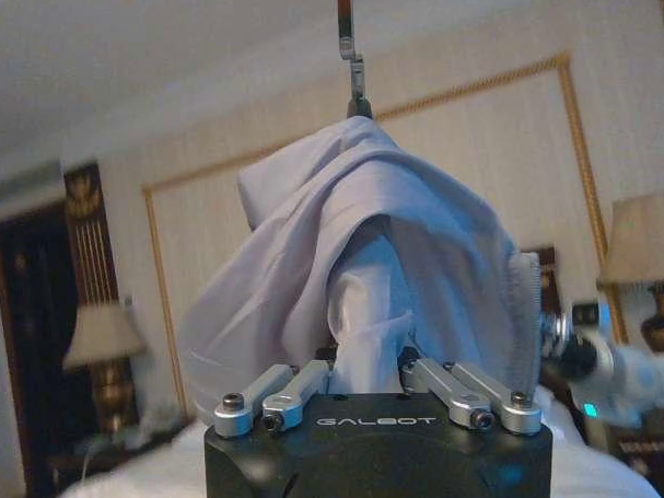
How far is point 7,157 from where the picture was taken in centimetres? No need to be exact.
312
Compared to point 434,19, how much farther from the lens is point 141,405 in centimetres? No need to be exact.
67
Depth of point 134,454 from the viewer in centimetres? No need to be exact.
203
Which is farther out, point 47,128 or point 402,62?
point 47,128
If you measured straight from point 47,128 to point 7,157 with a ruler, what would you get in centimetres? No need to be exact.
57
